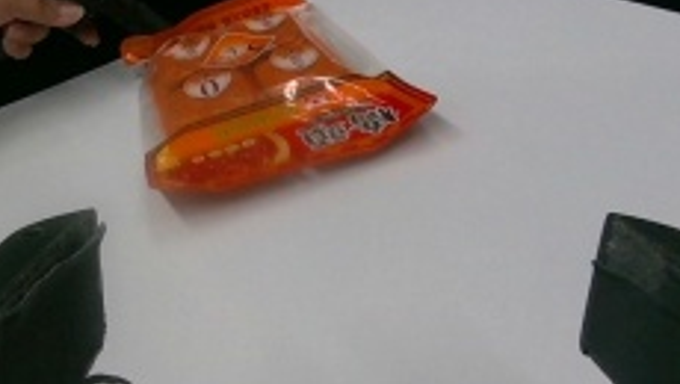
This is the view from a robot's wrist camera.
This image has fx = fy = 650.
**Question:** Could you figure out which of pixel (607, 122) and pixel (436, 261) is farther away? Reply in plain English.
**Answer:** Pixel (607, 122).

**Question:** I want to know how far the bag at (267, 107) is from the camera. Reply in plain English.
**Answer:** Depth: 0.446 meters.

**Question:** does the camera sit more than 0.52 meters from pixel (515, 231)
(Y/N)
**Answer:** N

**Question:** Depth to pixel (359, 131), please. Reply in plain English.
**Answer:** Close to 0.414 meters.

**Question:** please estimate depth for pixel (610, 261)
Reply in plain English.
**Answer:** It's roughly 0.096 meters from the lens.

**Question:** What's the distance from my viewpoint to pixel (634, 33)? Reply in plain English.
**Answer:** Approximately 0.486 meters.

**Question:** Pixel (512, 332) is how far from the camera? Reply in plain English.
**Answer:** Pixel (512, 332) sits about 0.291 meters away.

